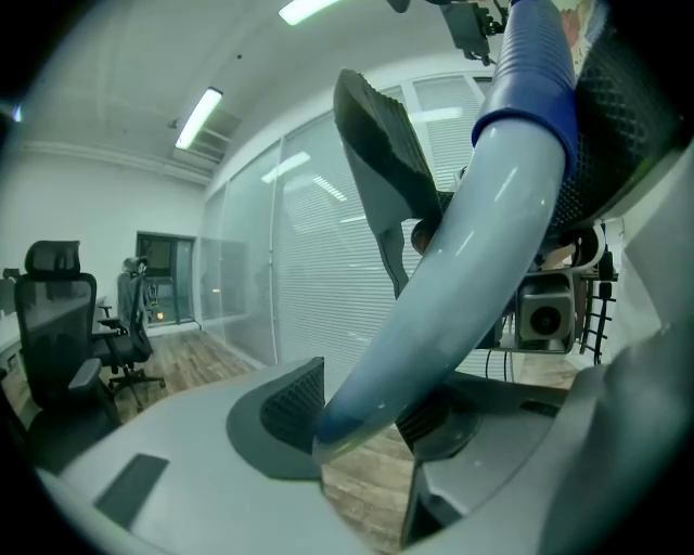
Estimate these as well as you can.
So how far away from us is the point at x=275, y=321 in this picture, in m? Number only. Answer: 1.325
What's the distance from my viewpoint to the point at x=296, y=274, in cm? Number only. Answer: 119.0
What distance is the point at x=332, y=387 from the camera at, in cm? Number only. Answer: 107.2
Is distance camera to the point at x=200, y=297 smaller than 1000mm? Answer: No
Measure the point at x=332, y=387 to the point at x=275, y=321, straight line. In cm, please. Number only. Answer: 72.0
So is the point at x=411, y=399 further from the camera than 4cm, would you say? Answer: Yes
